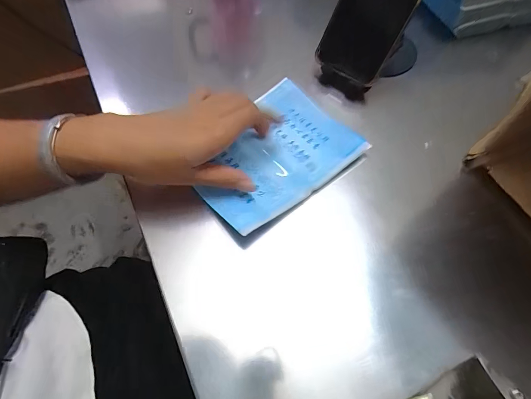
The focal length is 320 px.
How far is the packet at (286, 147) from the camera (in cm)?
31.3
